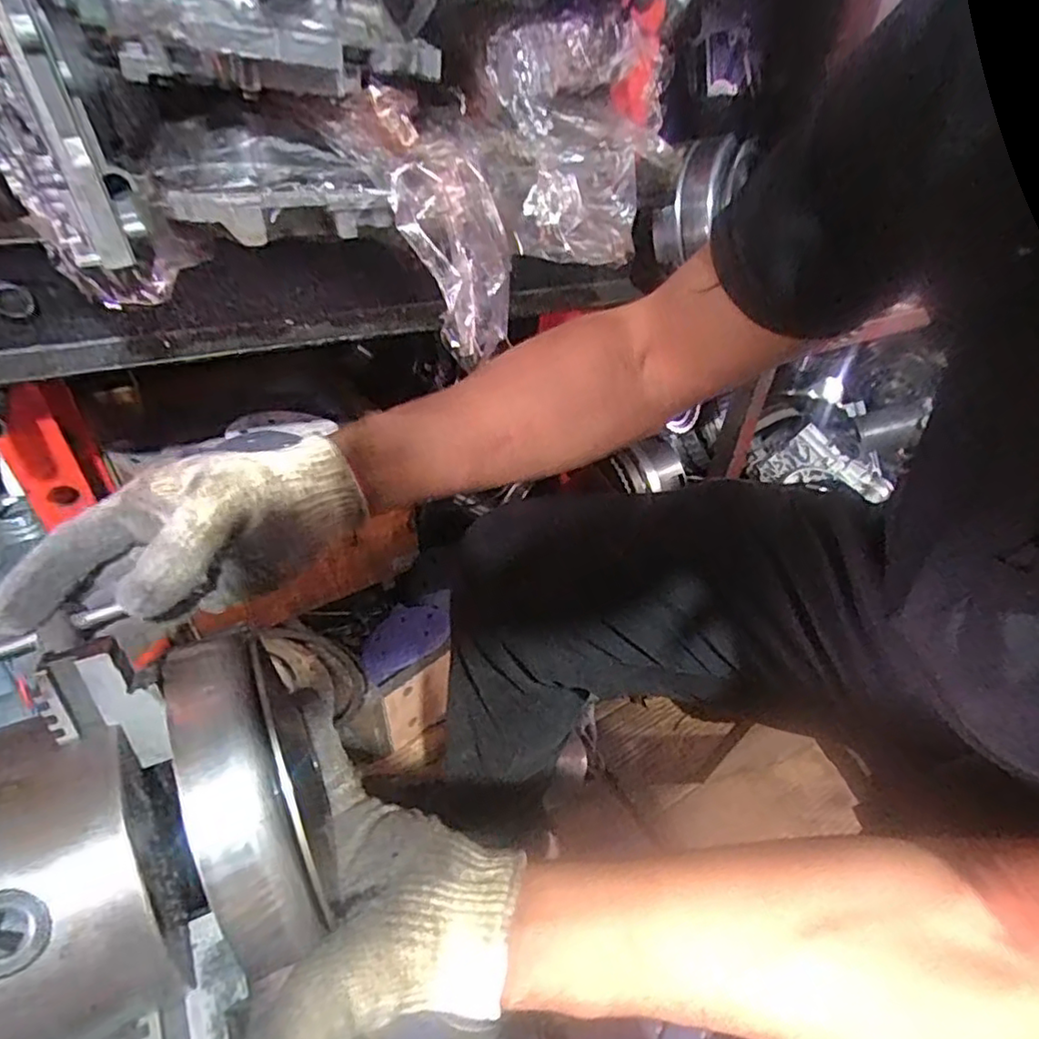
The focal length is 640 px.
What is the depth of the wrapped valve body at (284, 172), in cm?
41.5
